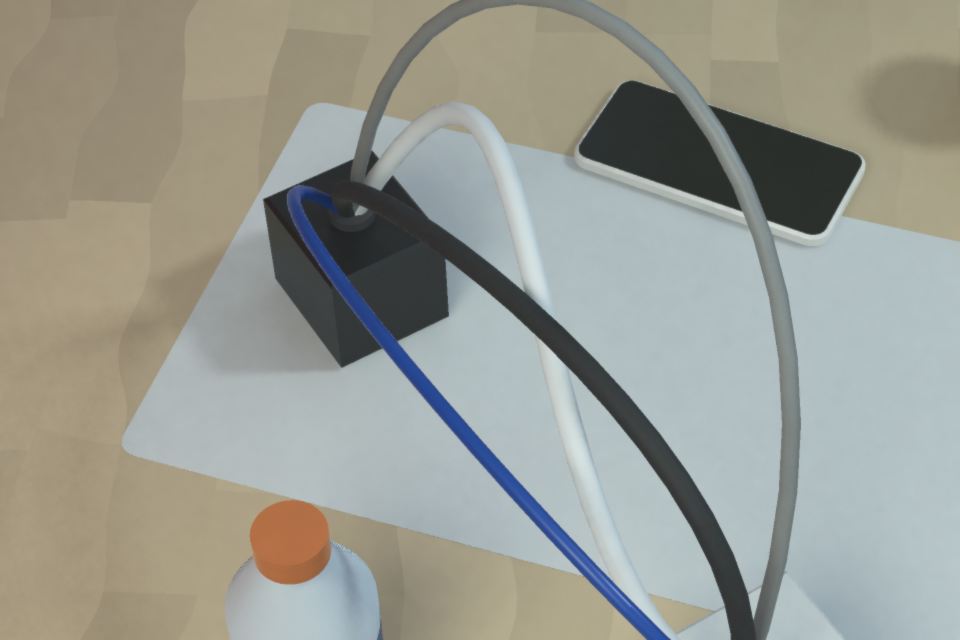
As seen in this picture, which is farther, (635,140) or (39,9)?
(39,9)

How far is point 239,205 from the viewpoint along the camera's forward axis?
1109mm

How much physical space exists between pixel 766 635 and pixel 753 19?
48.9cm

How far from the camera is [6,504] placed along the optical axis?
3.229 ft

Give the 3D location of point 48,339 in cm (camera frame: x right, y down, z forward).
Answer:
(-22.1, 1.0, 105.1)

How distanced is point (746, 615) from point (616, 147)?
15.82 inches

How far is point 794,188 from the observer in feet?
3.588

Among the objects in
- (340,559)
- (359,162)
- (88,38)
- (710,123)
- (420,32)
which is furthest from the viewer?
(88,38)

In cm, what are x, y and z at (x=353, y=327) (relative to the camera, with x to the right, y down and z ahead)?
(-6.3, 0.4, 101.3)

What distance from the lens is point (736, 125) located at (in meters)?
1.126

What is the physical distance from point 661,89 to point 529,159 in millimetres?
87

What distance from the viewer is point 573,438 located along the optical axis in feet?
2.600

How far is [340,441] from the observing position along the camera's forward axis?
39.48 inches

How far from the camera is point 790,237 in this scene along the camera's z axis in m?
1.077

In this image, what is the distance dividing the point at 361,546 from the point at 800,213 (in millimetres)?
302

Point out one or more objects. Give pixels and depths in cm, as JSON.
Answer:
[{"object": "phone", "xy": [691, 174], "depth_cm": 110.2}]

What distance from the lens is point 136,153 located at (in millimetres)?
1137

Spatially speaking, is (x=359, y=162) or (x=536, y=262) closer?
(x=536, y=262)
